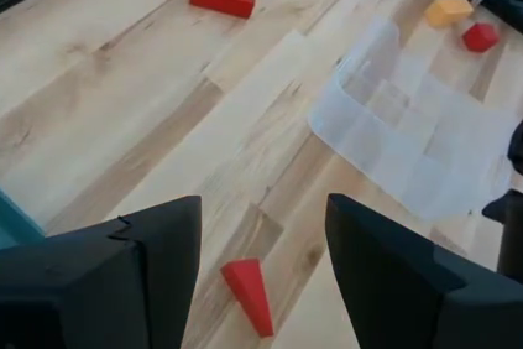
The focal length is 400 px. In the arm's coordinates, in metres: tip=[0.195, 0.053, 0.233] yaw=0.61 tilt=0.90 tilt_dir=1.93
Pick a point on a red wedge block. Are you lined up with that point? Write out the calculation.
Red wedge block: at (242, 276)
Going straight down, the gripper lands at: (150, 315)
Gap right in the picture ≈ 0.067 m
Gap up in the picture ≈ 0.028 m
Picture right, in the arm's axes = (cos(yaw), sin(yaw)) = (cos(0.61), sin(0.61)) = (0.820, 0.573)
Picture up, in the arm's axes = (-sin(yaw), cos(yaw)) = (-0.573, 0.820)
Move = gap right × picture right + gap up × picture up = 0.067 × (0.820, 0.573) + 0.028 × (-0.573, 0.820) = (0.039, 0.061) m
Target = tip + move = (0.195, 0.053) + (0.039, 0.061) = (0.234, 0.114) m
Distance to move = √(0.039² + 0.061²) = 0.072 m
Lined up (within 0.02 m)? 0.072 ≥ 0.02, so no
